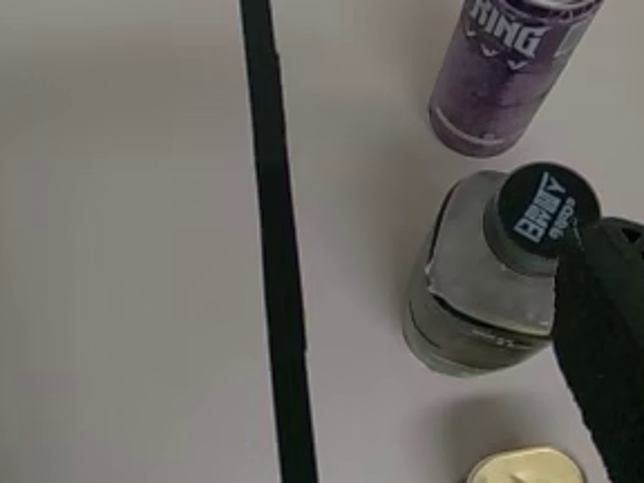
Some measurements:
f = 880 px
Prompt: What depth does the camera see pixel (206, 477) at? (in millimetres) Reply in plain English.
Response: Roughly 438 mm.

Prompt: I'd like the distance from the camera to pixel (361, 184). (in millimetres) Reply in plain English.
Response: That's 492 mm.

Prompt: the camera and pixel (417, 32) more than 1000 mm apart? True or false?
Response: False.

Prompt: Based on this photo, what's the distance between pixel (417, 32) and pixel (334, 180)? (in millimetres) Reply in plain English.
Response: I get 110 mm.

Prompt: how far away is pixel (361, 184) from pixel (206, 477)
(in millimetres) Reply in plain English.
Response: Around 175 mm.

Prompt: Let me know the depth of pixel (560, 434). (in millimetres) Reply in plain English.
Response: Around 454 mm.

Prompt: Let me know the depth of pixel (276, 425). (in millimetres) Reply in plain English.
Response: I'd estimate 448 mm.

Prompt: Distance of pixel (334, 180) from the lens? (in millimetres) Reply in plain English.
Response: The camera is 492 mm from pixel (334, 180).

